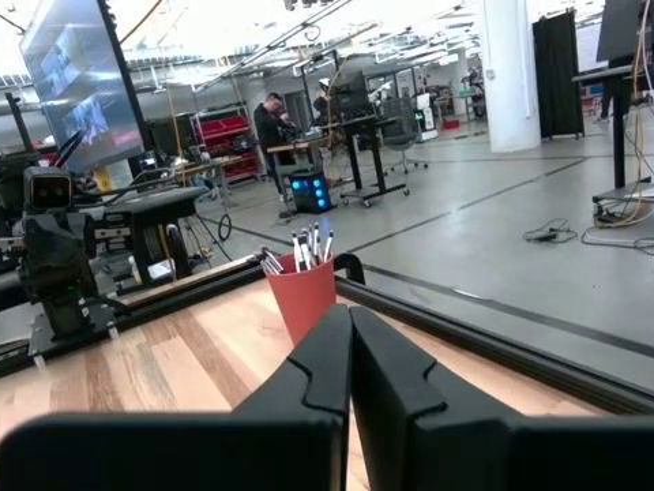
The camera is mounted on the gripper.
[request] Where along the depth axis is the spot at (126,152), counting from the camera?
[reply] about 1.016 meters
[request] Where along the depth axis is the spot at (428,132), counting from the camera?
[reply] about 6.620 meters
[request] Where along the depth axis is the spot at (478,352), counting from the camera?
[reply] about 0.455 meters
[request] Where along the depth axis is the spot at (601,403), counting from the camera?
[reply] about 0.353 meters
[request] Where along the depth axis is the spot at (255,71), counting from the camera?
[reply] about 6.087 meters
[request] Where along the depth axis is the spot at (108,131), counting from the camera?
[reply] about 1.044 meters
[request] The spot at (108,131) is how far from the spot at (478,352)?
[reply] about 0.980 meters
